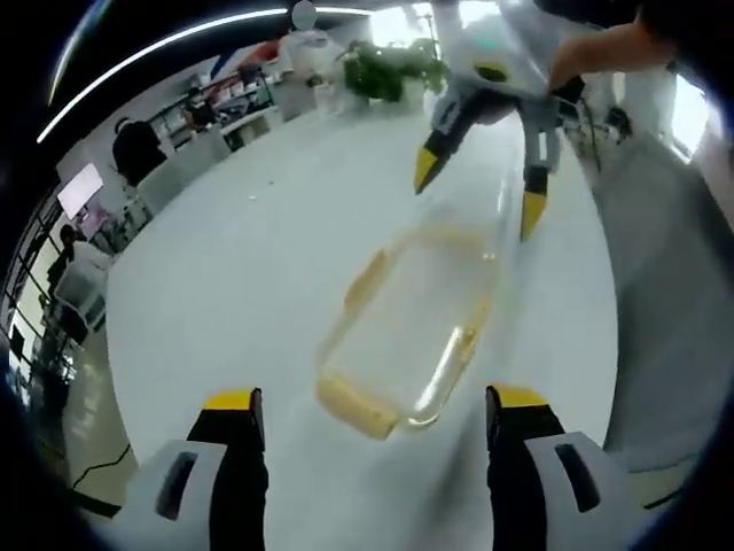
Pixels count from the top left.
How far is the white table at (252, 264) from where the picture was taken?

About 28.7 centimetres.

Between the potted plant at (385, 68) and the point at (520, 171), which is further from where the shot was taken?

The potted plant at (385, 68).

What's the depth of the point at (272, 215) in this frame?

35.9 centimetres from the camera.

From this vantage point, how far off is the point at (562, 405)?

Estimated at 12.5 centimetres.

